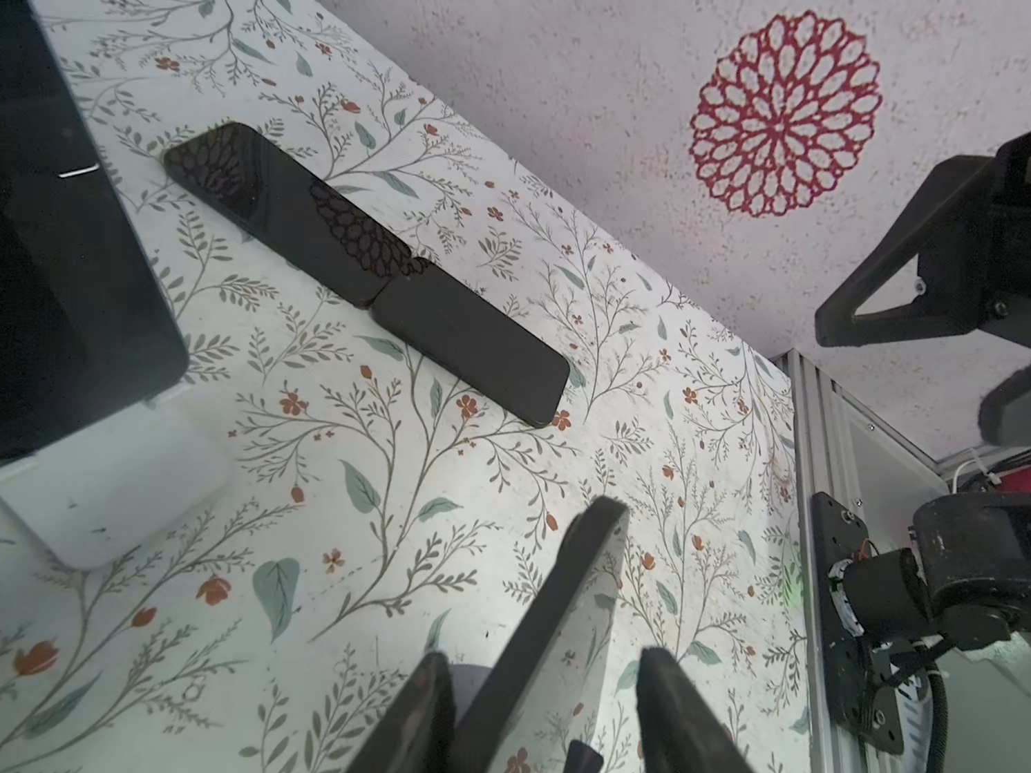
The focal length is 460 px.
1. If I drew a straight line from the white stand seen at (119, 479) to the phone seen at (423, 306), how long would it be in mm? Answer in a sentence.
The phone seen at (423, 306) lies at a distance from the white stand seen at (119, 479) of about 190 mm.
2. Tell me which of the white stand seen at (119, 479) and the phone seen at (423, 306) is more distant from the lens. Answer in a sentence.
Comparing the phone seen at (423, 306) and the white stand seen at (119, 479), the more distant object is the phone.
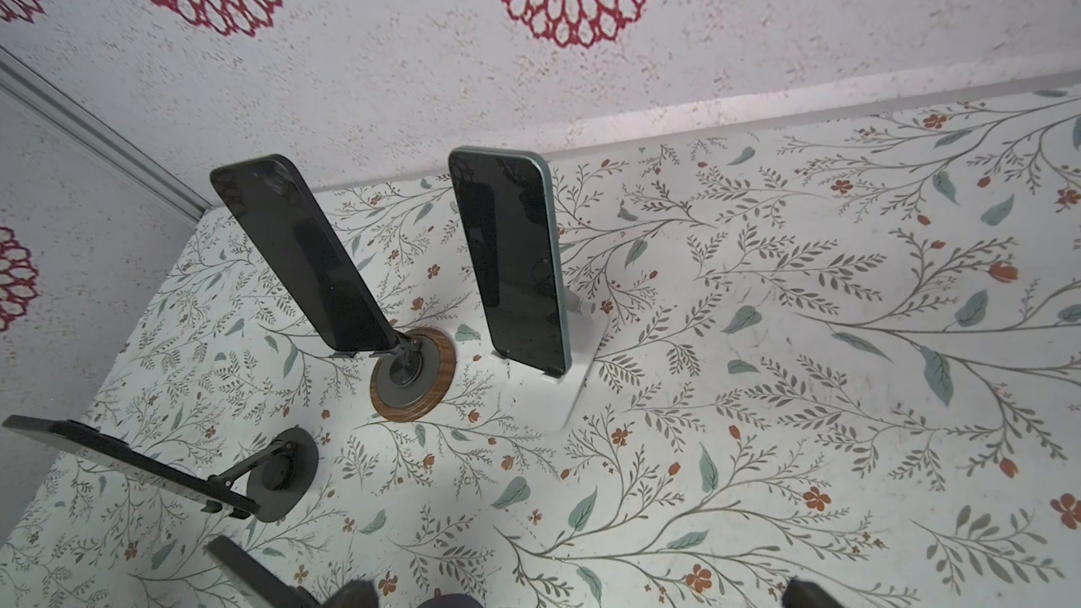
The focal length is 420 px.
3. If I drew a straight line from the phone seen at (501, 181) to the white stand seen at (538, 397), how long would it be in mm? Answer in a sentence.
The white stand seen at (538, 397) lies at a distance from the phone seen at (501, 181) of about 171 mm.
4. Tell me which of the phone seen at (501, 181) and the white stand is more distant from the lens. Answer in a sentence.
Comparing the white stand and the phone seen at (501, 181), the more distant object is the white stand.
